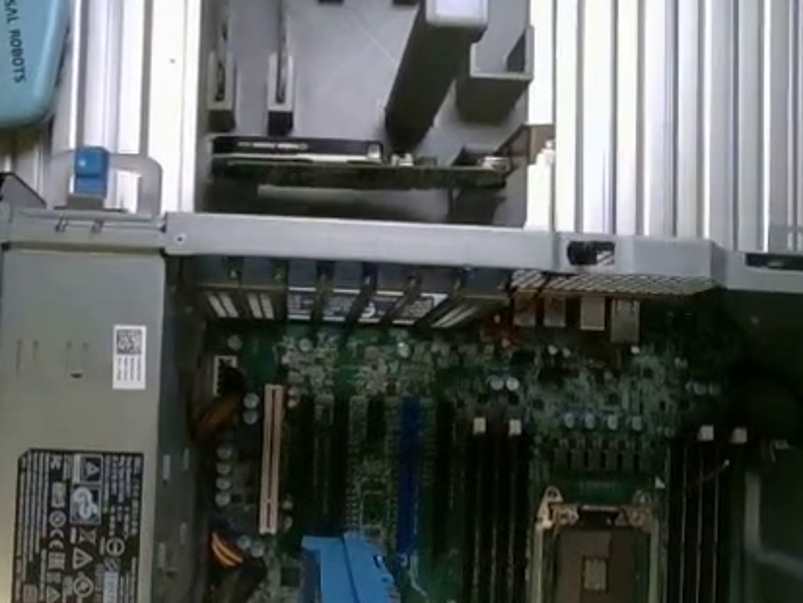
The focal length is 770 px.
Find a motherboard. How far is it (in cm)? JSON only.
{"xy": [537, 463], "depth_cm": 46.0}
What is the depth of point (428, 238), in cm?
30.9
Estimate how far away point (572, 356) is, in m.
0.46
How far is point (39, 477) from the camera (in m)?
0.31
